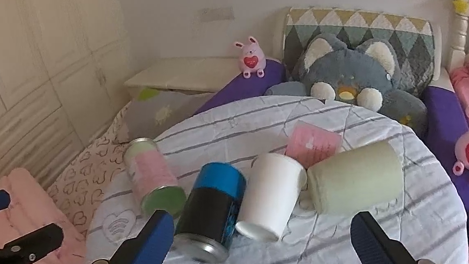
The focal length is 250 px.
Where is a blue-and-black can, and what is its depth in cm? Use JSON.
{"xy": [207, 220], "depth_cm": 25.4}
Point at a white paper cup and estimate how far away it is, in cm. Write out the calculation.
Pixel: (277, 177)
Opposite edges: (257, 240), (285, 155)
Apparent size = sqrt((285 - 257)^2 + (240 - 155)^2) = 89 px
Physical size ≈ 10.4 cm
Depth = focal length * physical size / apparent size = 250 * 10.4 / 89 = 29.2 cm
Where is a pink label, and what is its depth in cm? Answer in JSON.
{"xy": [150, 172], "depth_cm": 31.5}
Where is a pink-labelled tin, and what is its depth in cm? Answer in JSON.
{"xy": [157, 191], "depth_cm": 29.5}
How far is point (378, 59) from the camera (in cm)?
84.3
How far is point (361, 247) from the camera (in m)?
0.100
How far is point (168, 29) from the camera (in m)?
1.612
